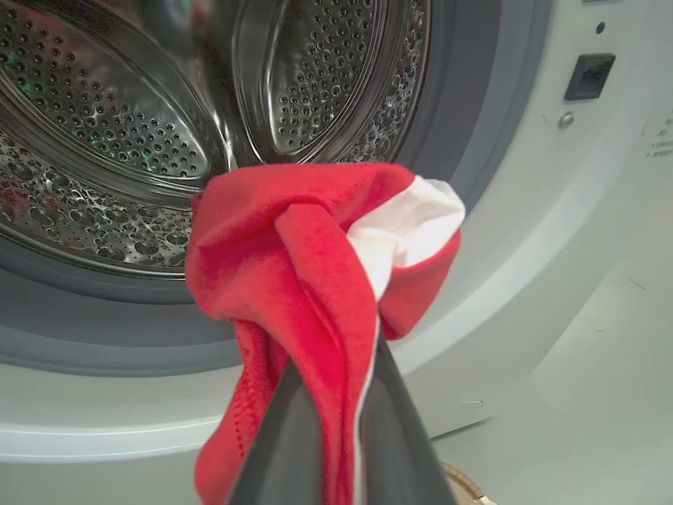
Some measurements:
lens-to-pixel (204, 344) distance	8.1 inches
closest between pixel (539, 466) and pixel (653, 43)	pixel (653, 43)
Euclidean distance pixel (508, 240) to pixel (653, 43)	4.7 inches
est. distance pixel (618, 174) to pixel (55, 280)	12.6 inches
closer to viewer pixel (514, 108) vs pixel (508, 240)	pixel (514, 108)
